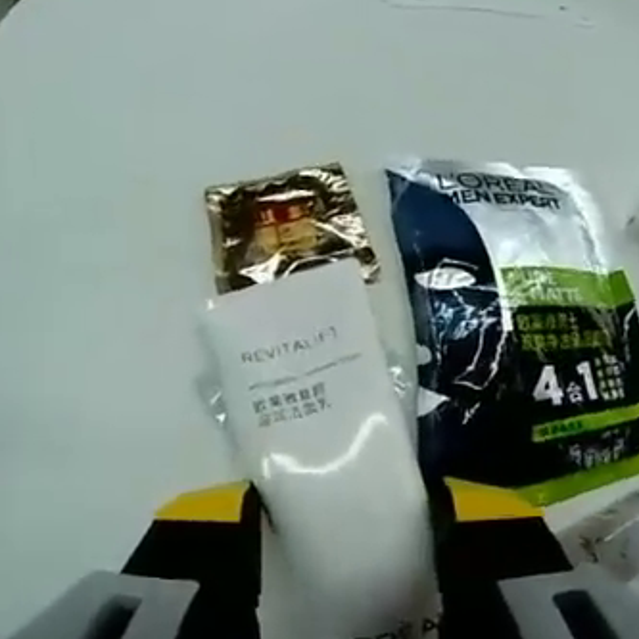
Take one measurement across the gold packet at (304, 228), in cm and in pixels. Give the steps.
True span ≈ 6.3 cm
Opposite edges: (213, 241), (361, 221)
Span in pixels = √((361 - 213)² + (241 - 221)²) = 149 px
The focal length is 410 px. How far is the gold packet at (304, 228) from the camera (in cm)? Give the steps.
Depth = focal length × true span / span in pixels = 410 × 6.3 / 149 = 17.3 cm
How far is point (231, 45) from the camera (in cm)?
23.5
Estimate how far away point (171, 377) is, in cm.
13.9
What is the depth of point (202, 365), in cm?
14.2
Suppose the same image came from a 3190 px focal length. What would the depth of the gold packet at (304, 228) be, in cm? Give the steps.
Depth = focal length × true span / span in pixels = 3190 × 6.3 / 149 = 134.9 cm
